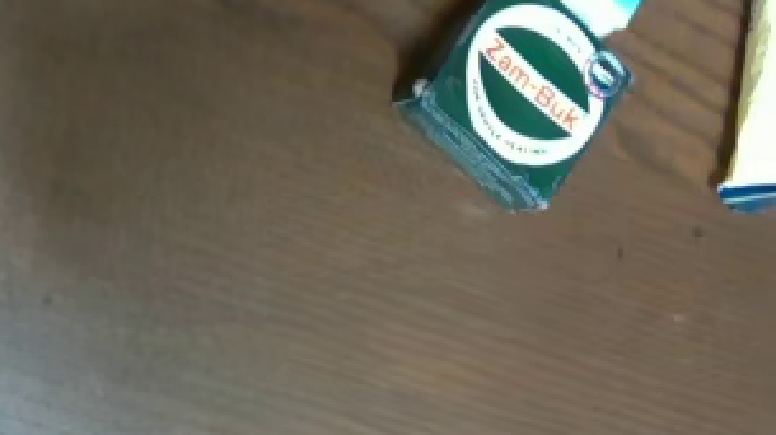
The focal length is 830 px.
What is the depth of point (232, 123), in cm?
28.3
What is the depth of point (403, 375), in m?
0.300
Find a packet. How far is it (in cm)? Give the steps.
Location: (512, 103)
Edges: (463, 167), (578, 22)
Size in pixels = sqrt((578 - 463)**2 + (167 - 22)**2) = 185 px
Real size ~ 6.6 cm
Distance = focal length * real size / size in pixels = 830 * 6.6 / 185 = 29.6 cm
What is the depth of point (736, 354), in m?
0.341
